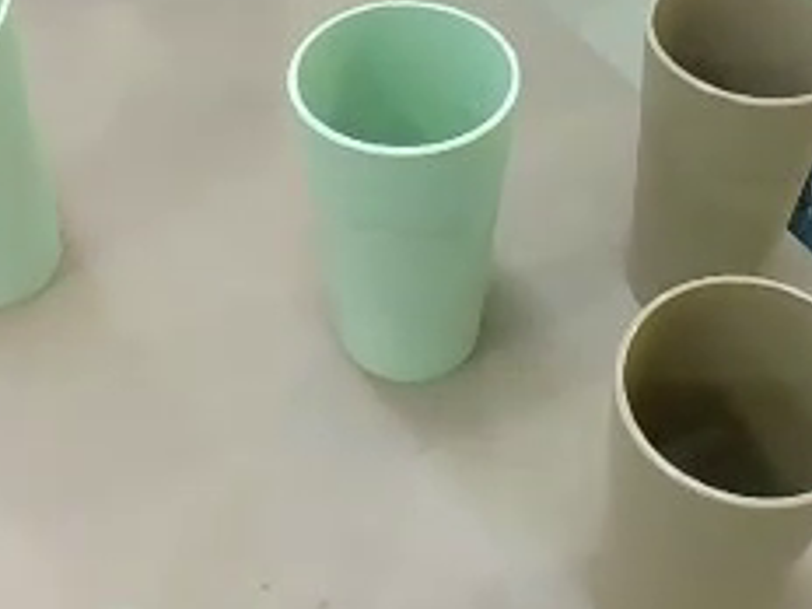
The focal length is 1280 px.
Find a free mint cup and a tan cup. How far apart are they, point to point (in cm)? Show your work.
Free mint cup: at (404, 85), depth ≈ 54.2 cm
Tan cup: at (754, 407), depth ≈ 45.2 cm
Difference in the image plane ≈ 18.2 cm
Depth difference = 54.2 − 45.2 = 9.0 cm
Distance = √(difference in the image plane² + depth difference²) = √(18.2² + 9.0²) = 20.3 cm
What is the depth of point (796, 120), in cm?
48.8
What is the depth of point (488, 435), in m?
0.544
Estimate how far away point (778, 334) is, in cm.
42.4
